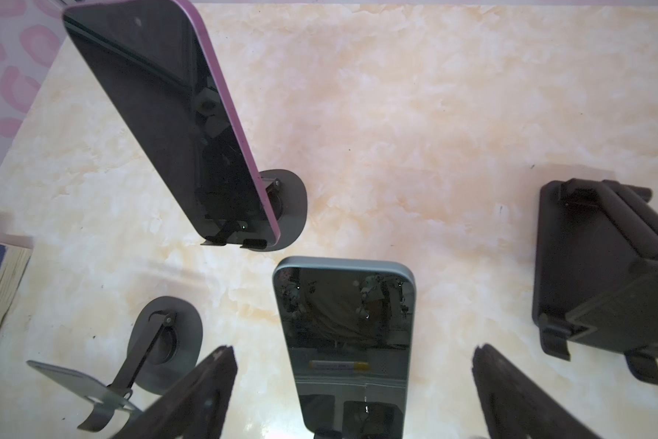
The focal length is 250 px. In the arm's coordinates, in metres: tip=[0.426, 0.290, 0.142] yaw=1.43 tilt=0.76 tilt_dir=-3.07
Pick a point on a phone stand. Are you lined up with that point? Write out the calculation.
Phone stand: pixel (620, 287)
Spot straight below the gripper: (362, 341)
Error right in the picture ≈ 0.129 m
Error up in the picture ≈ 0.025 m
Picture right, in the arm's axes = (cos(yaw), sin(yaw)) = (cos(1.43), sin(1.43)) = (0.140, 0.990)
Picture up, in the arm's axes = (-sin(yaw), cos(yaw)) = (-0.990, 0.140)
Move = error right × picture right + error up × picture up = 0.129 × (0.140, 0.990) + 0.025 × (-0.990, 0.140) = (-0.007, 0.131) m
Target = tip + move = (0.426, 0.290) + (-0.007, 0.131) = (0.419, 0.421) m
Length of the move = √((-0.007)² + 0.131²) = 0.131 m
Lined up (within 0.02 m)? 0.131 ≥ 0.02, so no
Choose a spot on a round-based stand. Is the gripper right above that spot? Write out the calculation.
Round-based stand: pixel (170, 361)
Spot straight below the gripper: (362, 341)
Error right in the picture ≈ -0.200 m
Error up in the picture ≈ -0.036 m
Picture right, in the arm's axes = (cos(yaw), sin(yaw)) = (cos(1.43), sin(1.43)) = (0.140, 0.990)
Picture up, in the arm's axes = (-sin(yaw), cos(yaw)) = (-0.990, 0.140)
Move = error right × picture right + error up × picture up = -0.200 × (0.140, 0.990) + (-0.036) × (-0.990, 0.140) = (0.008, -0.203) m
Target = tip + move = (0.426, 0.290) + (0.008, -0.203) = (0.434, 0.087) m
Length of the move = √(0.008² + (-0.203)²) = 0.203 m
Lined up (within 0.02 m)? 0.203 ≥ 0.02, so no
